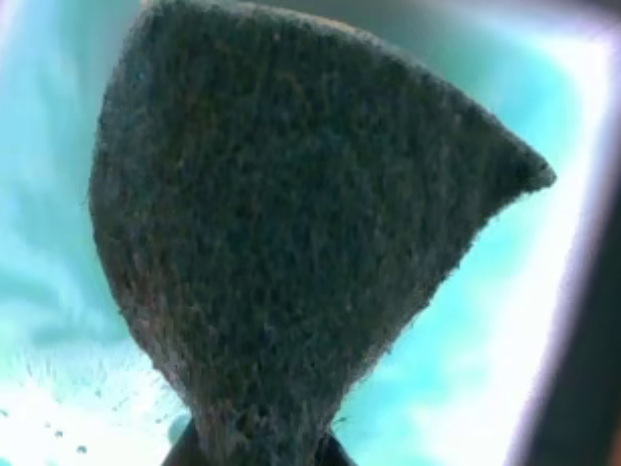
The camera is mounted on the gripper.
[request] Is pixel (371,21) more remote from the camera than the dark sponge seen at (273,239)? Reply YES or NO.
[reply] YES
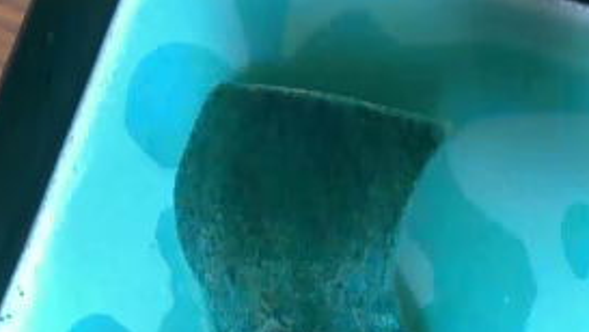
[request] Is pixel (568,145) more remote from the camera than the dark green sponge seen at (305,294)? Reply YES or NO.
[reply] YES
